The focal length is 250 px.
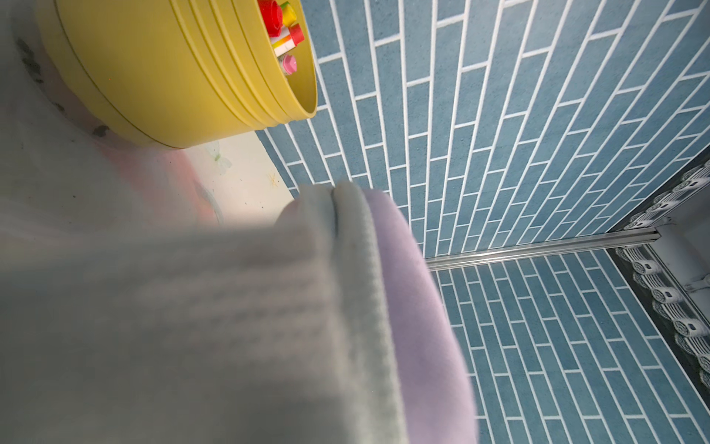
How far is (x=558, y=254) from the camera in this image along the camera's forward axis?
76.5 centimetres

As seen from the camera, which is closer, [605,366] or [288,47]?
[288,47]

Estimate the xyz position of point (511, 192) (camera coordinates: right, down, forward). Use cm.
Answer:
(39.3, -10.0, 59.2)

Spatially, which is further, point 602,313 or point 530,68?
point 602,313

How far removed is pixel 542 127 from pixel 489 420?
635 mm

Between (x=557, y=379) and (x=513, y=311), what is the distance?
17.0 centimetres

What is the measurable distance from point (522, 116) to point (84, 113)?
1.845ft

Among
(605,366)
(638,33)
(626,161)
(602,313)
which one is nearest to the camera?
(638,33)

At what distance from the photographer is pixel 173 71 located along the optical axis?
13.9cm

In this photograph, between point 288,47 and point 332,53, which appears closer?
point 288,47

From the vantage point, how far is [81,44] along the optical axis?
0.447ft

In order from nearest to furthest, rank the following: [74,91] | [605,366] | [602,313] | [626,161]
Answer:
1. [74,91]
2. [626,161]
3. [605,366]
4. [602,313]

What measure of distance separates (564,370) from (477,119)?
0.63m

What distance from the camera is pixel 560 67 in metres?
0.37

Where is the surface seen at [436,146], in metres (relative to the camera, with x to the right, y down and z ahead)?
(0.173, -0.164, 0.477)

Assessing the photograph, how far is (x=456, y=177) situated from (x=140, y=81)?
0.54m

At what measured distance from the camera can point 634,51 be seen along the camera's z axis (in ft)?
1.17

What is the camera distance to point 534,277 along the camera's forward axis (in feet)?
2.46

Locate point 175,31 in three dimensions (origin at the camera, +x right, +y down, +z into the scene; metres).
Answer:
(-0.088, -0.099, 0.128)

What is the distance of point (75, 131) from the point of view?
0.17 meters

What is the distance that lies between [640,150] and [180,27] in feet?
2.50

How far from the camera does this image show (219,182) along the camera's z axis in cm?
31.0

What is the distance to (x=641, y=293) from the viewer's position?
670 mm
